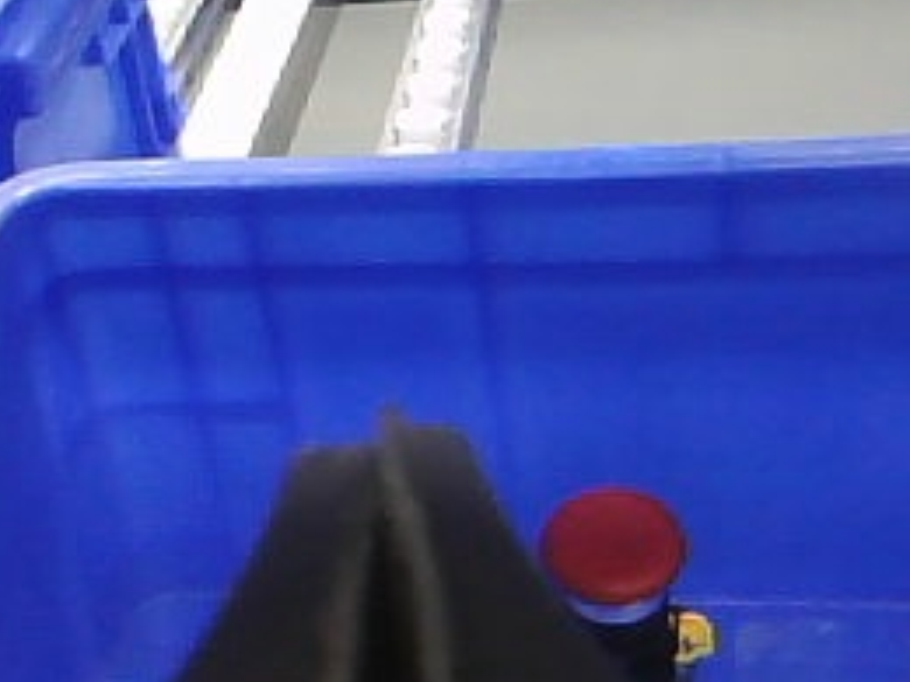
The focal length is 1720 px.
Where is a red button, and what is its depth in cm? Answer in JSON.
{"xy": [617, 547], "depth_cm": 46.3}
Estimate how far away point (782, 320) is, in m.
0.479
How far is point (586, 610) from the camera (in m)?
0.460
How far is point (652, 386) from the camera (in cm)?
49.7
